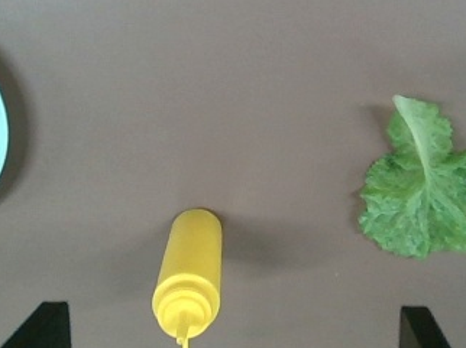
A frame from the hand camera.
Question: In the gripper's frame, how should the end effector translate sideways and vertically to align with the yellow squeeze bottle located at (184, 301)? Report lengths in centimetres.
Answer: The alignment correction needed for the yellow squeeze bottle located at (184, 301) in the gripper's own frame is 5.1 cm left and 9.3 cm down.

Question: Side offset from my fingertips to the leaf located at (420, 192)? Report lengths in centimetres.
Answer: Roughly 14.3 cm right for the leaf located at (420, 192).

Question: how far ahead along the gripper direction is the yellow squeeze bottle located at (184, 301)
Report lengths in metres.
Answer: 0.212 m from the fingertips.

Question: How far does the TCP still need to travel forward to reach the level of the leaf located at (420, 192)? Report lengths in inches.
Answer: The leaf located at (420, 192): 13.2 in.

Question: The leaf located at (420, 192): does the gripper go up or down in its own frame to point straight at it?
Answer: For pointing at the leaf located at (420, 192), the required vertical shift in the tool frame is down.

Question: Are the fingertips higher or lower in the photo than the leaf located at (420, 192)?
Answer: In the photo, the fingertips appear lower than the leaf located at (420, 192).

